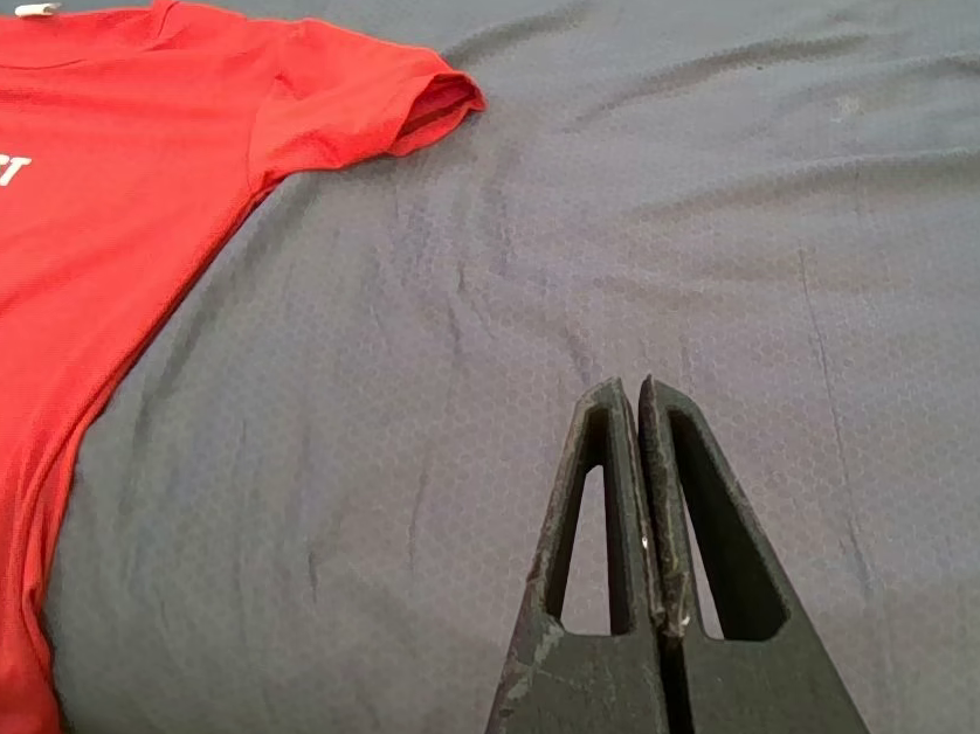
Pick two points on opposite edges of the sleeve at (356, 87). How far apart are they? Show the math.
Real size: about 12.7 cm
Edges: (256, 110), (448, 66)
Size in pixels = sqrt((448 - 256)^2 + (110 - 66)^2) = 197 px
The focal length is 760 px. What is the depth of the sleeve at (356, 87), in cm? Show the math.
Depth = focal length * real size / size in pixels = 760 * 12.7 / 197 = 49.0 cm
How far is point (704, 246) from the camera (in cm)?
40.4
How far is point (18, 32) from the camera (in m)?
0.530
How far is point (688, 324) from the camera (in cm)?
37.3
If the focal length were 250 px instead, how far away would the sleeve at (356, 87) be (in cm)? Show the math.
Depth = focal length * real size / size in pixels = 250 * 12.7 / 197 = 16.1 cm
